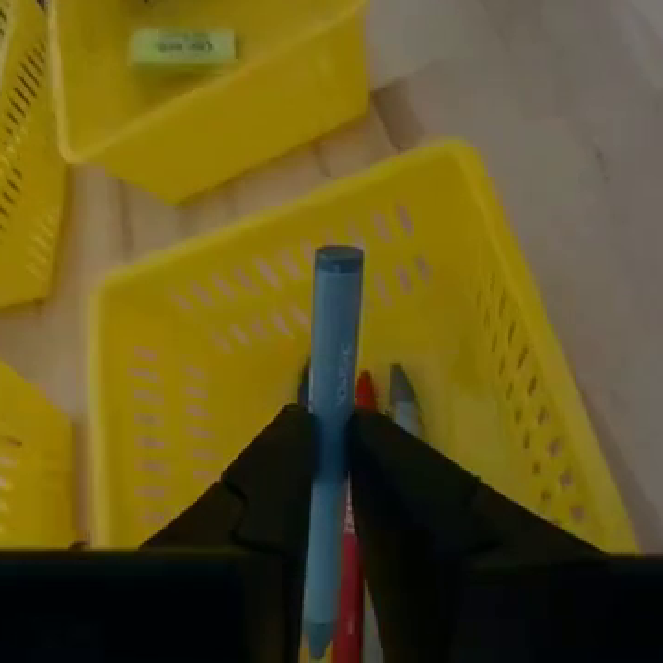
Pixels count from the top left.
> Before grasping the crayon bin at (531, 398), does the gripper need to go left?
no
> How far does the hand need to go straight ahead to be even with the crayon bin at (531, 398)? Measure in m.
Close to 0.028 meters.
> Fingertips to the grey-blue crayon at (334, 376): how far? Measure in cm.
I estimate 1.4 centimeters.
